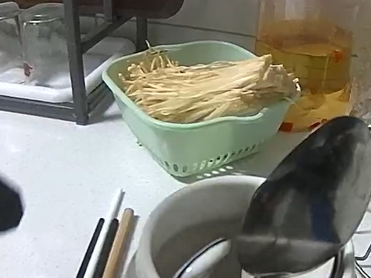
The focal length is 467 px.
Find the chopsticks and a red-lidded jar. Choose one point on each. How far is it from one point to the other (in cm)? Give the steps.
Chopsticks: at (100, 246), depth ≈ 30.4 cm
Red-lidded jar: at (311, 33), depth ≈ 38.9 cm
Offset in the image plane ≈ 23.4 cm
Depth offset = 38.9 − 30.4 = 8.5 cm
Total distance = √(offset in the image plane² + depth offset²) = √(23.4² + 8.5²) = 24.9 cm
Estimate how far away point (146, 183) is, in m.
0.362
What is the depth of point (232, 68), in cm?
34.0
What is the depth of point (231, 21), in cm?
50.7
